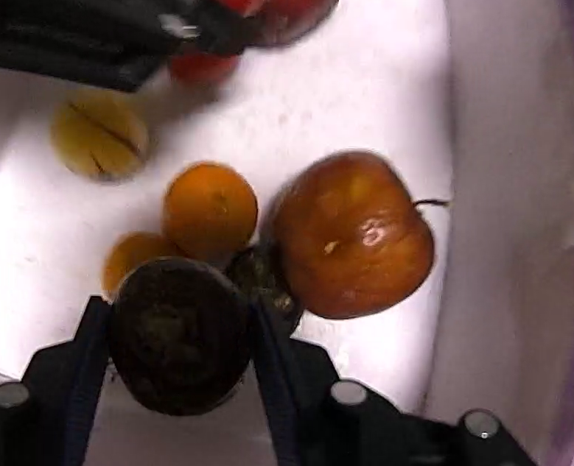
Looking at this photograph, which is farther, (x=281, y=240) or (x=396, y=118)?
(x=396, y=118)

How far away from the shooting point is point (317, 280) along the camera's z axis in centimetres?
16.2

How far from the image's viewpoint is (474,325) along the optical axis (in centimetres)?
18.7

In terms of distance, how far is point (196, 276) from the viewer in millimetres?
109

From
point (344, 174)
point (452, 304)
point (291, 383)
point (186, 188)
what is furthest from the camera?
point (452, 304)

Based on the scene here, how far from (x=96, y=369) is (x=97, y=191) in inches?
4.79

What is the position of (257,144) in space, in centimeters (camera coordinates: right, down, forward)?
(-1.3, -4.0, 20.5)

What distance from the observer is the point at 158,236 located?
0.596 ft

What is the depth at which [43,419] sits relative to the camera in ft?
0.222

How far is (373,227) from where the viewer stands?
14.7cm

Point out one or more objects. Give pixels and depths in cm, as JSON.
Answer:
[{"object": "dark fruit", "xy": [180, 339], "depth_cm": 10.1}]

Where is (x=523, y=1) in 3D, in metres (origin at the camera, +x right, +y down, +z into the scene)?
(0.113, -0.097, 0.165)

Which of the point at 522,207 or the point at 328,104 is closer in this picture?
the point at 522,207

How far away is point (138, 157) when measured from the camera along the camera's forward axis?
18.6cm

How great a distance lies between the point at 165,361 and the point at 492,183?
16.2 cm

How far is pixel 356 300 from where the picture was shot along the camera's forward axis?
0.528 feet

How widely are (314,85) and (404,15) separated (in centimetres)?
7.1

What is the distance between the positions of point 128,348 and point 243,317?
2.9 cm
